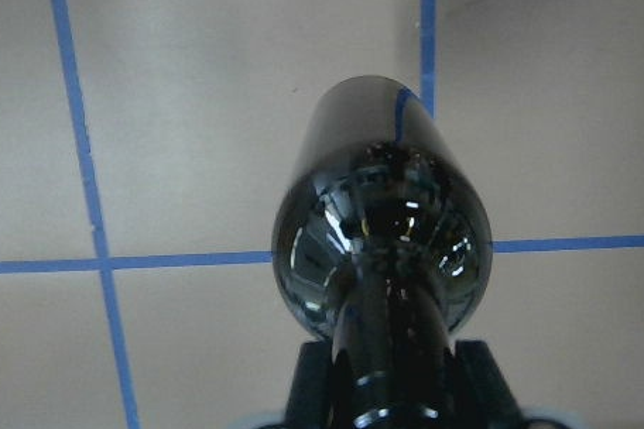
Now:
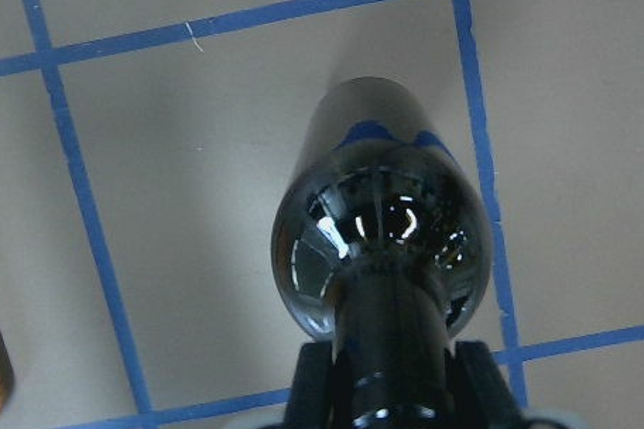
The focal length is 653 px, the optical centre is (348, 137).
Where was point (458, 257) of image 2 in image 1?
moved
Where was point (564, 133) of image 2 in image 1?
[146, 85]
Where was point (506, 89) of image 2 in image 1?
[95, 40]
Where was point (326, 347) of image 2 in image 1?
on the gripper
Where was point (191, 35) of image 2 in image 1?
out of view
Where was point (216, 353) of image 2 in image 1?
out of view
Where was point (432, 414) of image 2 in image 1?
on the gripper
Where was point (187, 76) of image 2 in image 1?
out of view
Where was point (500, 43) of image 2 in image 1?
out of view
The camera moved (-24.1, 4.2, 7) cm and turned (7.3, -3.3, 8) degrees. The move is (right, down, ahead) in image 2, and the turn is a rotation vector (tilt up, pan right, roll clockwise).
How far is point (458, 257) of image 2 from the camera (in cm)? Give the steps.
In image 1: it moved, so can't triangulate
Estimated depth ~ 19.0 cm
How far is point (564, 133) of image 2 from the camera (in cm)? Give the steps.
In image 1: (146, 85)
Lens distortion: small
Corrected for the turn = (146, 85) rotated by (-7.3, 3.3, -8) degrees = (187, 194)
Shift in x = 187 - 564 = -377 px
Pixels from centre = 187 - 348 = -161 px
Depth = (focal length * move right - pixels from centre * move ahead) / shift = (653 * (-24.1) - (-161) * 7) / (-377) = (-15737.3 - (-1127)) / (-377) = -14610.3 / (-377) = 38.8 cm
